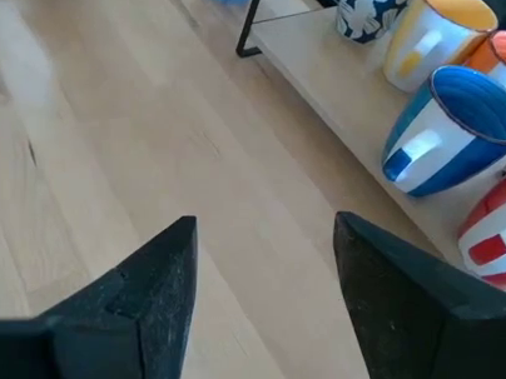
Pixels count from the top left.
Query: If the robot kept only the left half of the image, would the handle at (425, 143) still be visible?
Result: no
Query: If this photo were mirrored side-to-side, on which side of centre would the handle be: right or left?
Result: left
